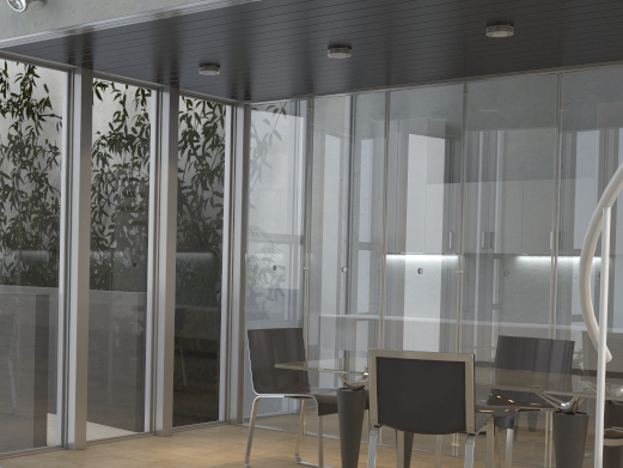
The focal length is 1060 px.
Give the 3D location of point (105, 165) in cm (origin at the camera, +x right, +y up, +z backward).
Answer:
(-151, 50, -774)

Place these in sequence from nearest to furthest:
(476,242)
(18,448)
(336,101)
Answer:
(18,448), (476,242), (336,101)

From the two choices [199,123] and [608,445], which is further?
[199,123]

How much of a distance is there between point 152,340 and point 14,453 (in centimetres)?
152

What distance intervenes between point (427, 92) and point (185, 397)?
3.03 m

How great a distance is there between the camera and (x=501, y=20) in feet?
19.6

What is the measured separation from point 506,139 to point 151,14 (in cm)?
289

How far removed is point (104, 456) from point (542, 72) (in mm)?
3959

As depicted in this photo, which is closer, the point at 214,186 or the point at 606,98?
the point at 606,98

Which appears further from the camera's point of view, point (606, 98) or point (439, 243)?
point (439, 243)

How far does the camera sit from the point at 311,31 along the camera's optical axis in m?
6.26

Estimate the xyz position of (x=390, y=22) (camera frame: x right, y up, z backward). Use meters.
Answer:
(0.43, 1.17, -6.02)

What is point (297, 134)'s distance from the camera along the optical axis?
28.1 feet

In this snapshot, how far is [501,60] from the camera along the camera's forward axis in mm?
7083

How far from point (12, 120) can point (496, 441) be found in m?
3.82

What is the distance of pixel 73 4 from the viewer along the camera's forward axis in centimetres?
613

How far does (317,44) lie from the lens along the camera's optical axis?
662 centimetres

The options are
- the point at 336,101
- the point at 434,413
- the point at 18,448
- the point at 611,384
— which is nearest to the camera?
the point at 434,413

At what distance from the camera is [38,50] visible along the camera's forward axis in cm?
682

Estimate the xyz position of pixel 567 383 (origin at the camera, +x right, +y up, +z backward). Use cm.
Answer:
(136, -80, -578)

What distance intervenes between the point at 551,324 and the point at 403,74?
2.01m

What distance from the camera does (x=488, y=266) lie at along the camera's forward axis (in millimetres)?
7585

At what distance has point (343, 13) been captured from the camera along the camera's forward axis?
229 inches
